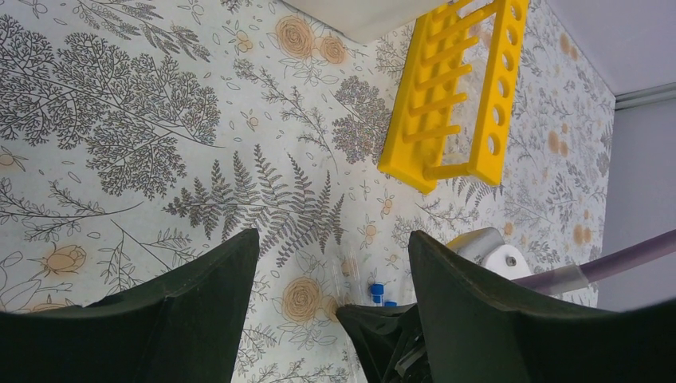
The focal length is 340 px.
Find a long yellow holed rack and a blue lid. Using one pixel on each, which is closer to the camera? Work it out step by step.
Long yellow holed rack: at (421, 127), depth ≈ 38.0 cm
Blue lid: at (376, 287), depth ≈ 33.6 cm
Depths: 33.6 < 38.0
Answer: blue lid
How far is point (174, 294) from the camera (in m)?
0.080
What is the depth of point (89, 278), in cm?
21.9
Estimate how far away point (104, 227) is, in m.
0.225
